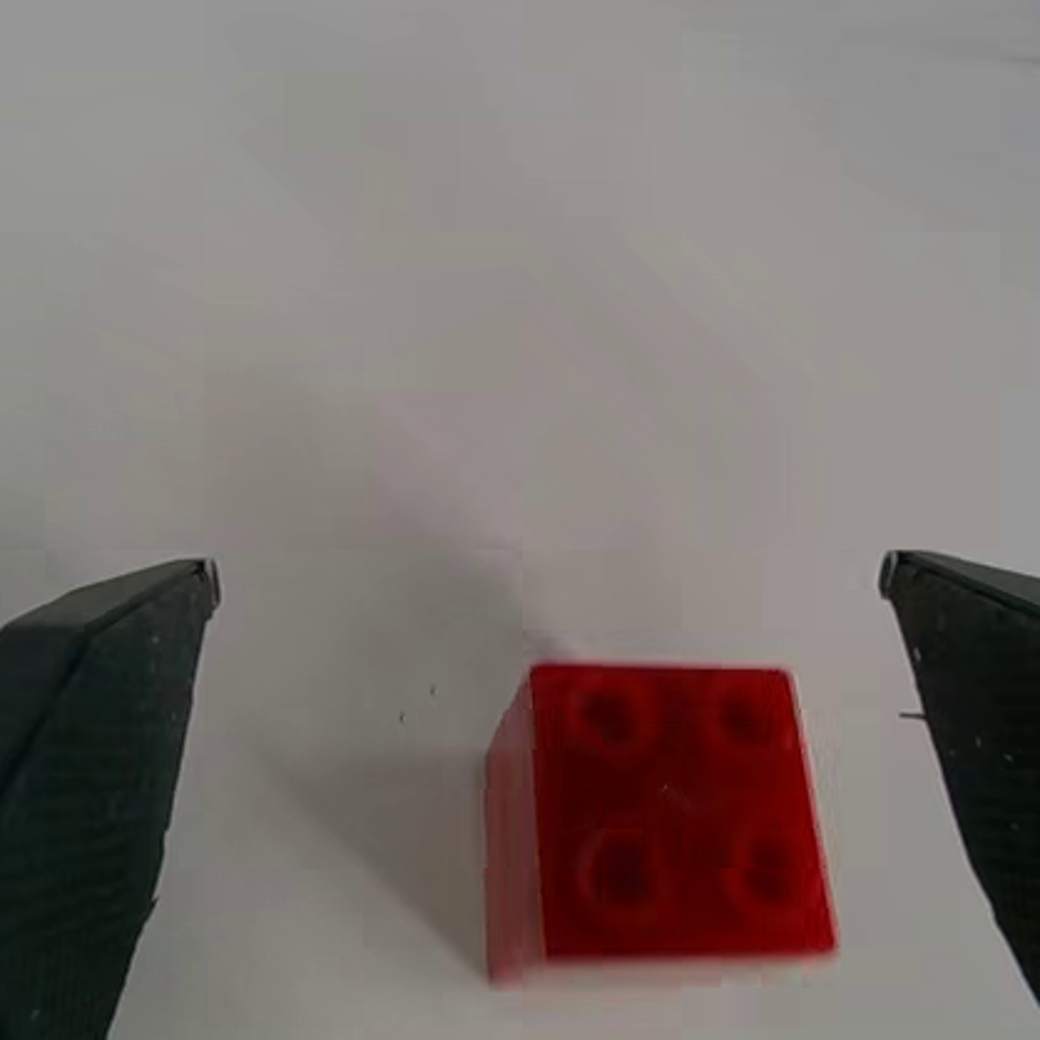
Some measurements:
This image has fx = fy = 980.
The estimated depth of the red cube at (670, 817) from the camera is 10.4 cm.
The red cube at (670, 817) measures 3.9 cm across.
